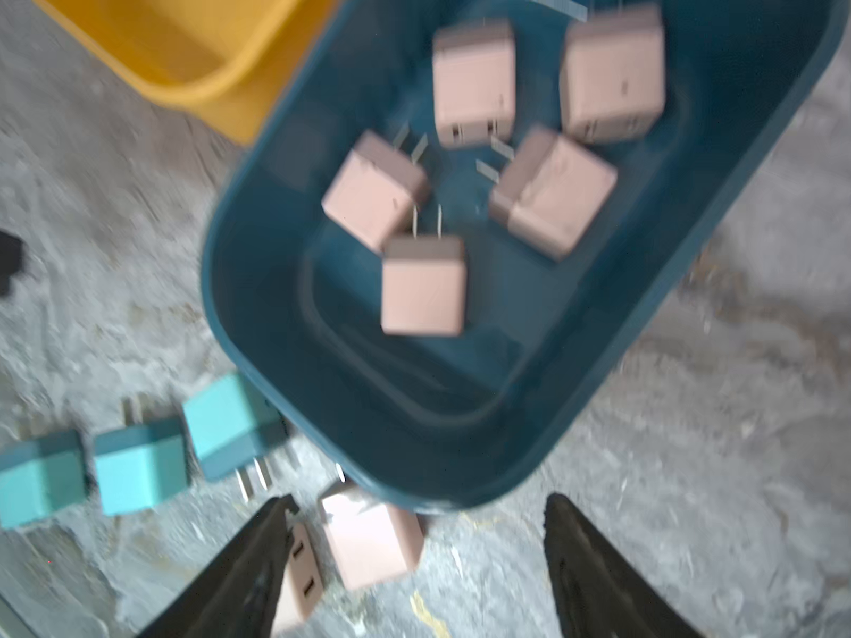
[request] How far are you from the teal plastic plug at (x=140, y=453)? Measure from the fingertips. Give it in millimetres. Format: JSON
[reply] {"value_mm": 202}
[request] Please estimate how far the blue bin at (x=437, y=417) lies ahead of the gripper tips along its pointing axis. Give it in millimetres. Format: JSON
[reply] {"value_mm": 92}
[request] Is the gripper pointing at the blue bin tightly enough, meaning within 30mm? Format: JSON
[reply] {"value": false}
